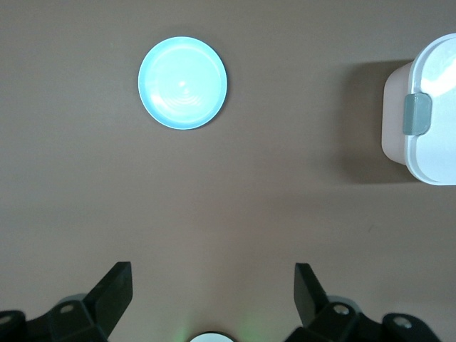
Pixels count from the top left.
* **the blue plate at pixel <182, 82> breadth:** 0.19 m
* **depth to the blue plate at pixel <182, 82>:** 0.58 m
